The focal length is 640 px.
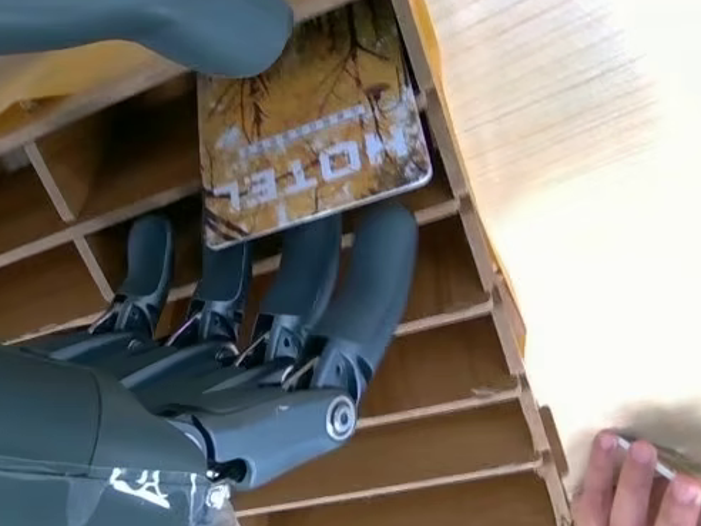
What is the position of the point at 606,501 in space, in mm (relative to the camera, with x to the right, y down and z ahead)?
(155, 146, 411)

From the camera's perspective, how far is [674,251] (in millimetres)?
308

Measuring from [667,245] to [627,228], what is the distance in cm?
2.3

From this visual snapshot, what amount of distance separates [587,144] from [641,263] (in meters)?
0.080

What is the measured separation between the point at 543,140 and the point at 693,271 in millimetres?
114

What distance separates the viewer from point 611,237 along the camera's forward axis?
0.988 ft

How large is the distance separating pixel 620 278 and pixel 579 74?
0.392 feet

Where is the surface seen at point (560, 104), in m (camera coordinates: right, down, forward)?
(0.079, -0.060, 0.250)

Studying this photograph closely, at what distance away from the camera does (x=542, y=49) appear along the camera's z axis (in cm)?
23.3

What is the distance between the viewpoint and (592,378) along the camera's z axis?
380 millimetres

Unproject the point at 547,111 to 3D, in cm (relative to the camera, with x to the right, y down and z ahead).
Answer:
(7.5, -5.8, 25.2)

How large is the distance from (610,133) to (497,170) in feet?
0.144

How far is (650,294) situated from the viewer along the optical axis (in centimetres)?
32.9

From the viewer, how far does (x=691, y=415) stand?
0.409 meters

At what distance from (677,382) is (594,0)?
0.247 meters

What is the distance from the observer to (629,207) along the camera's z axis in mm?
288

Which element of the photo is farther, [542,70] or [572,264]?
[572,264]

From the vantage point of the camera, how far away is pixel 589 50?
234 mm

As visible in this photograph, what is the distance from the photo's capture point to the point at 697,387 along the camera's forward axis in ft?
1.267
